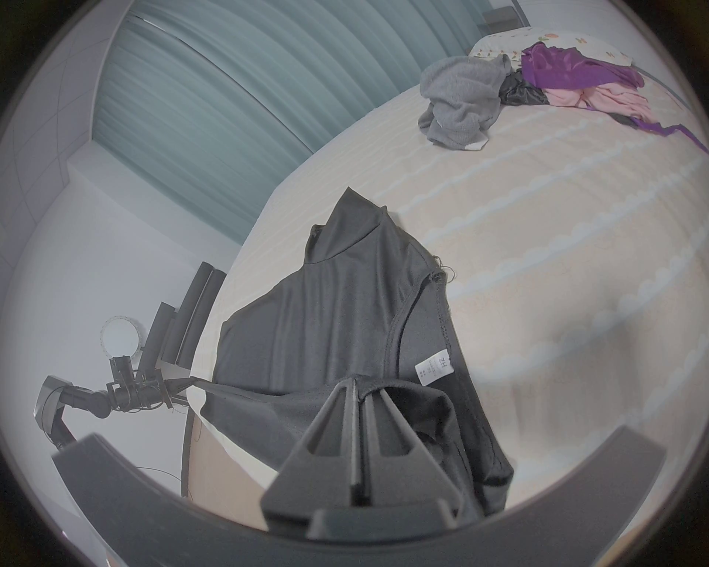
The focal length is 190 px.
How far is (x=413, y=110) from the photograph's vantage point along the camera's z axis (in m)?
0.466

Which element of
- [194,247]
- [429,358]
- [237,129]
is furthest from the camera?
[194,247]

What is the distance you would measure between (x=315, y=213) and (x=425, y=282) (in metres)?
0.382

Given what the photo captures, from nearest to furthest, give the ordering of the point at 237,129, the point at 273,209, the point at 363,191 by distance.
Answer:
the point at 363,191
the point at 273,209
the point at 237,129

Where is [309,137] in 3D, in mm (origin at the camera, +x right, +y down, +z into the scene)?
(-351, -1137, 1246)

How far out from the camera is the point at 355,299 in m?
0.228

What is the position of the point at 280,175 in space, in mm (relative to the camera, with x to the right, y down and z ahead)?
(-688, -1007, 1563)

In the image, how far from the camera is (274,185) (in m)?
1.677

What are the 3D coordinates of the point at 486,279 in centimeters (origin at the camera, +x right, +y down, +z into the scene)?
(11.7, -0.4, 15.1)

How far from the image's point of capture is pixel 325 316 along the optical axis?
248 millimetres

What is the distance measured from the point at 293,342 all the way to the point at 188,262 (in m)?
2.623

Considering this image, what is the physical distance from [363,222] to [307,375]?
222mm

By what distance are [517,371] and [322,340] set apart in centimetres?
20.3

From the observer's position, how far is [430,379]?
139mm

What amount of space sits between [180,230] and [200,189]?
1.932 feet

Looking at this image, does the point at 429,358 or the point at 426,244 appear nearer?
the point at 429,358

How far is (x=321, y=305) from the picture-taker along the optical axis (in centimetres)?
26.6

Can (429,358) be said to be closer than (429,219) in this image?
Yes

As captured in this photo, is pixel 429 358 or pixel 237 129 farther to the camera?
pixel 237 129

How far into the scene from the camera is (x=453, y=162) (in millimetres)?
243

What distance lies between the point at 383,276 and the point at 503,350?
0.136 metres

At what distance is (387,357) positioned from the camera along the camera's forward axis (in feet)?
0.552

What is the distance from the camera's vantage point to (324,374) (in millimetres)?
203
